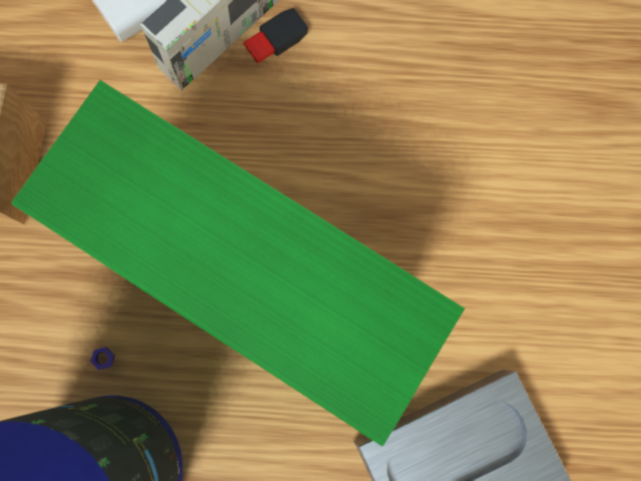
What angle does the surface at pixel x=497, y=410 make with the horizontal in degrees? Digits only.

0

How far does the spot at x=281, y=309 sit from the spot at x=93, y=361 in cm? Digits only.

15.1

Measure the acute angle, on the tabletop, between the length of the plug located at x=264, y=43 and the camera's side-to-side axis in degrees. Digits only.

35

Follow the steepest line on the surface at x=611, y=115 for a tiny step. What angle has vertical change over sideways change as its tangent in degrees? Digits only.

0

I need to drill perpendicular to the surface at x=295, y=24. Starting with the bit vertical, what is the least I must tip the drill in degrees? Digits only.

6

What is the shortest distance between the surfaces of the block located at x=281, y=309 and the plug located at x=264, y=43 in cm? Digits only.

7.6

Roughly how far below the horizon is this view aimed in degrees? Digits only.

80

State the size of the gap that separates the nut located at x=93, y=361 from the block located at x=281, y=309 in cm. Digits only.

3.6

